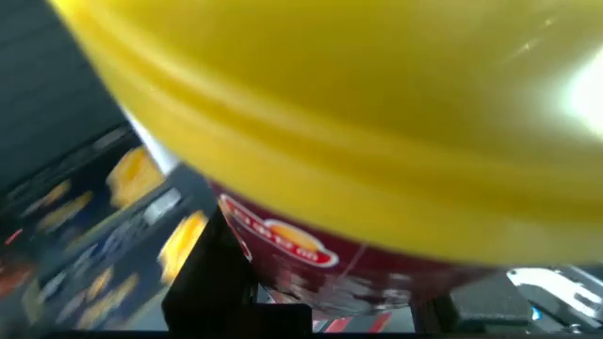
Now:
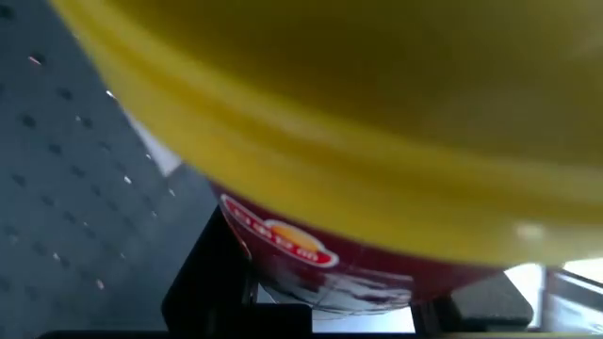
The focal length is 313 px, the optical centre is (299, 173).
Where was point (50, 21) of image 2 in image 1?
out of view
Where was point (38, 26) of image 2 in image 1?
out of view
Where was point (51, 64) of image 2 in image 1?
out of view
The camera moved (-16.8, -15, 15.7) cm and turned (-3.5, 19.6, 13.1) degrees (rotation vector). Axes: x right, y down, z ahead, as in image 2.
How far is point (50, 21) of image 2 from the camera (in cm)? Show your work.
In image 1: out of view, so can't triangulate
Depth by eye ≈ 16.3 cm
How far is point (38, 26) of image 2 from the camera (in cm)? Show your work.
In image 1: out of view, so can't triangulate
Depth by eye ≈ 15.9 cm
